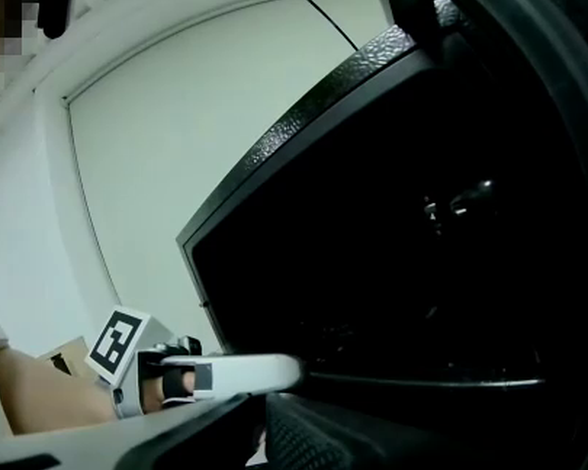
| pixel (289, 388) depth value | 11.0 cm |
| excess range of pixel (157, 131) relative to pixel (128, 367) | 87.0 cm |
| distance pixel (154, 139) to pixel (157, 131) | 4.9 cm |
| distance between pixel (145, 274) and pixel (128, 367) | 102.3 cm |
